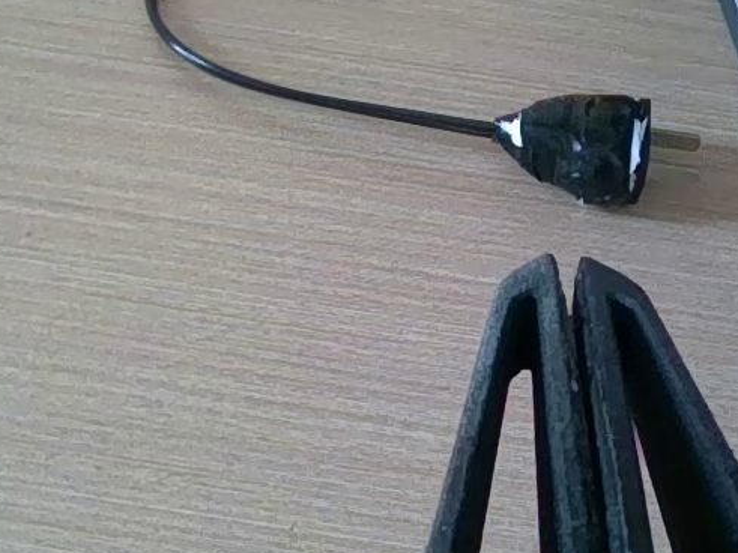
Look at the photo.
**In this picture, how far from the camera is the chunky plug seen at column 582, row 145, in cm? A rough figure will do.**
About 25 centimeters.

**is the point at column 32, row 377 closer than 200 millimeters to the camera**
No.

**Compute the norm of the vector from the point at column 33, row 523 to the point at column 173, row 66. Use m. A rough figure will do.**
About 0.14 meters.

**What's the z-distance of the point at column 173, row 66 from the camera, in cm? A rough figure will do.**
About 30 centimeters.

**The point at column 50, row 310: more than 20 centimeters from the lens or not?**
Yes.

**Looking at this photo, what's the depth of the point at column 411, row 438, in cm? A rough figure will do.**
About 23 centimeters.

